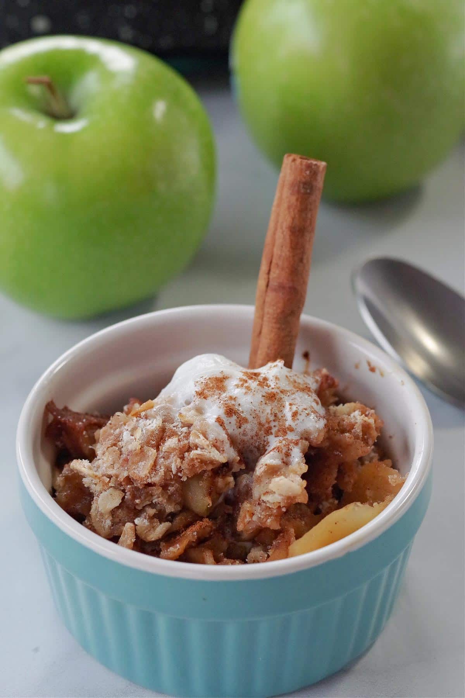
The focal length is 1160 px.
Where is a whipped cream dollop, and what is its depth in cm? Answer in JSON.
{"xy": [253, 425], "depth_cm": 25.6}
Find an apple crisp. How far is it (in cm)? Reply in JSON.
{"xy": [224, 463], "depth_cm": 25.3}
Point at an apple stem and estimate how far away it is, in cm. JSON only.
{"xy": [52, 97], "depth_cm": 34.4}
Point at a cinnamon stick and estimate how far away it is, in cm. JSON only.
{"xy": [286, 261], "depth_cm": 28.6}
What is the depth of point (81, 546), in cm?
23.5
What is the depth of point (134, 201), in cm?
33.3
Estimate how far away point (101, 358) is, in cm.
28.6
